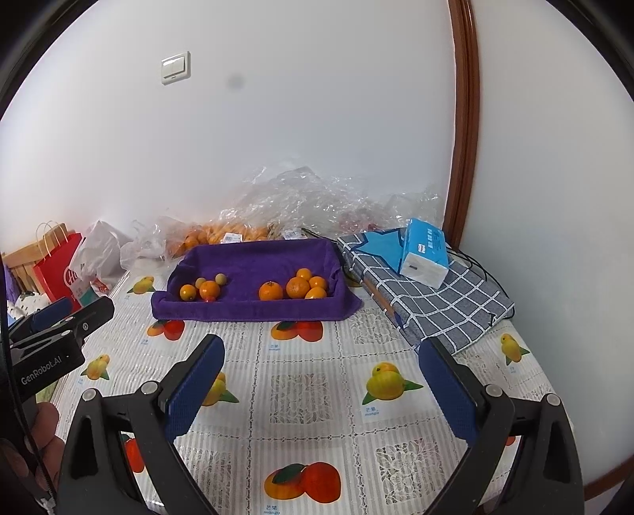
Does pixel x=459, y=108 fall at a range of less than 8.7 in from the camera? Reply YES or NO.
NO
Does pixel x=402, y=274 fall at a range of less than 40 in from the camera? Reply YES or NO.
YES
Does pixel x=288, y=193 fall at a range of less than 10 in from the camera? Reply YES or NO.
NO
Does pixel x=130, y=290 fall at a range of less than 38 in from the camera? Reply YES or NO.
YES
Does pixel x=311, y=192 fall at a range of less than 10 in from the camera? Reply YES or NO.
NO
